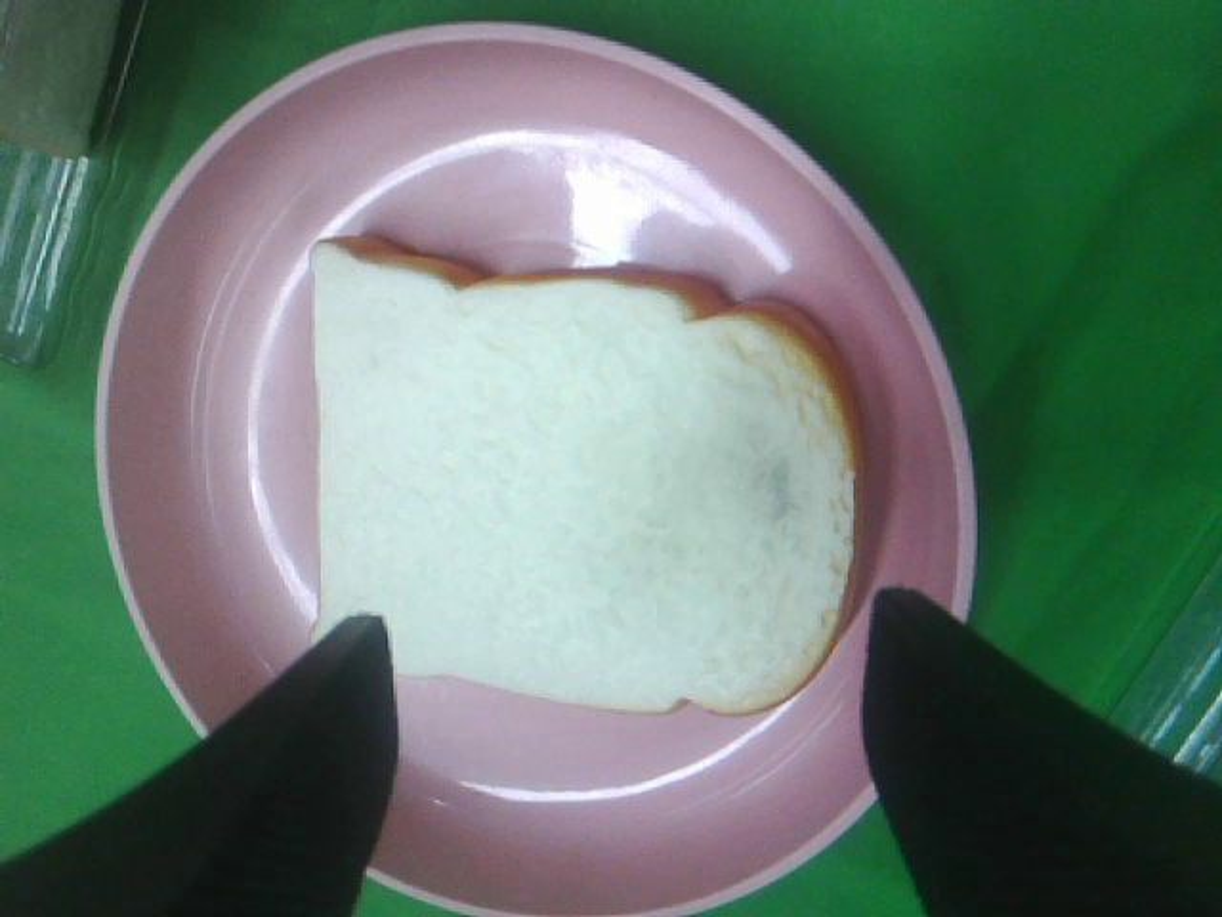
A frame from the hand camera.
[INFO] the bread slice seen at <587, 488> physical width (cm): 12.5
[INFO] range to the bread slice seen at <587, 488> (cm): 21.6
